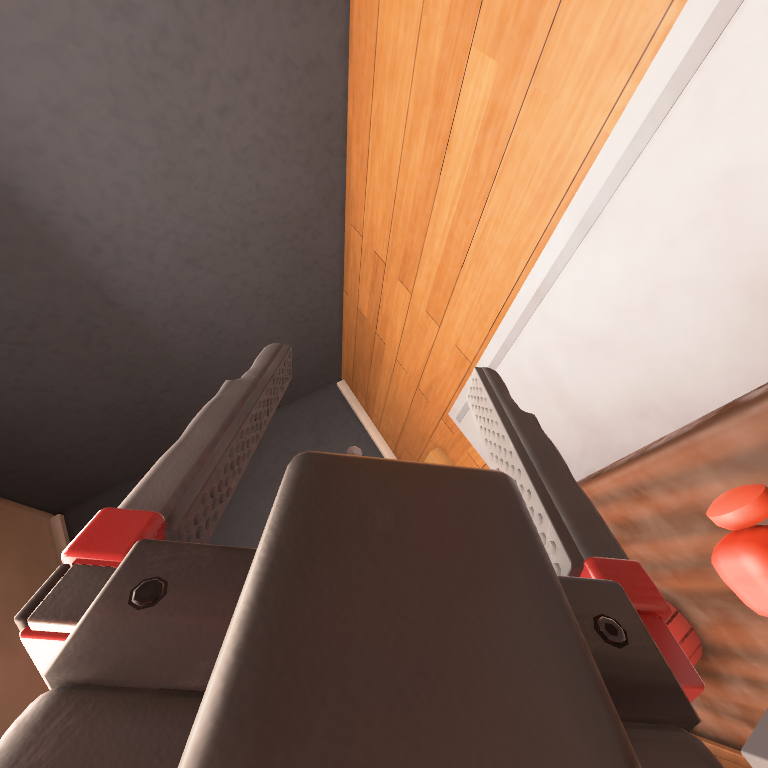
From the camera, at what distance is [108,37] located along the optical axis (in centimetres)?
129.8

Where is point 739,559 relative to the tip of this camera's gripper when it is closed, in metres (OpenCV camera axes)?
(0.245, 0.126, 0.087)

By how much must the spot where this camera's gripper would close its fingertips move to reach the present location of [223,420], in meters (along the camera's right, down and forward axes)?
(-0.045, 0.016, -0.063)

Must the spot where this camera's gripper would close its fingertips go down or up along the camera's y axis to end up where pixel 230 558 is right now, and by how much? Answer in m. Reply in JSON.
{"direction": "down", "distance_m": 0.033}

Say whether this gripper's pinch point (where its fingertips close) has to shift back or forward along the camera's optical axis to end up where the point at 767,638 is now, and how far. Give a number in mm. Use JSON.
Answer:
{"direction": "forward", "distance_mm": 217}

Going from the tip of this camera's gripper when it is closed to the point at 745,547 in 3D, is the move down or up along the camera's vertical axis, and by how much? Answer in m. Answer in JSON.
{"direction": "down", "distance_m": 0.118}

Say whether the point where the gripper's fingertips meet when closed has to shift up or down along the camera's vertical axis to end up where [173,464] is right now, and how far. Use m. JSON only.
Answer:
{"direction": "down", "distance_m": 0.024}

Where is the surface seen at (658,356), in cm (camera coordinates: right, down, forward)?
(82.1, -8.2, 111.2)

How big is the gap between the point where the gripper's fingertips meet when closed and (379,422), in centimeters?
359.4

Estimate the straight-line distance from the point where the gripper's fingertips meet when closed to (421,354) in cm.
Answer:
224.9

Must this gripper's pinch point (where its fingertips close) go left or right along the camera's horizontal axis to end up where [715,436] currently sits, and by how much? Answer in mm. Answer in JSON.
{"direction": "right", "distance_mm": 309}

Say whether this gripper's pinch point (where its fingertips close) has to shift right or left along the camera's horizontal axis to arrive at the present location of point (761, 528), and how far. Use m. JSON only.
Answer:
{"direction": "right", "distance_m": 0.267}

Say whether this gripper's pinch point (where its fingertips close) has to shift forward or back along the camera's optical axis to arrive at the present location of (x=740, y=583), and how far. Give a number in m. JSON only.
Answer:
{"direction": "forward", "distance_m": 0.088}

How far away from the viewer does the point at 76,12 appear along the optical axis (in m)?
1.22

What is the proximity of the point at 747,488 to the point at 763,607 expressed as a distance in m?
0.08

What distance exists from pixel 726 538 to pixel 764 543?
2.6 cm

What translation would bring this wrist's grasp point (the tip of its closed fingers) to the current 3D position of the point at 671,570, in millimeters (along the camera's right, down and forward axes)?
(352, 233, 285)

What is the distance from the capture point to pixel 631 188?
0.99m

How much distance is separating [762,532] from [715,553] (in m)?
0.03

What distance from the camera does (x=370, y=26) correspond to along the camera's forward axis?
61.43 inches
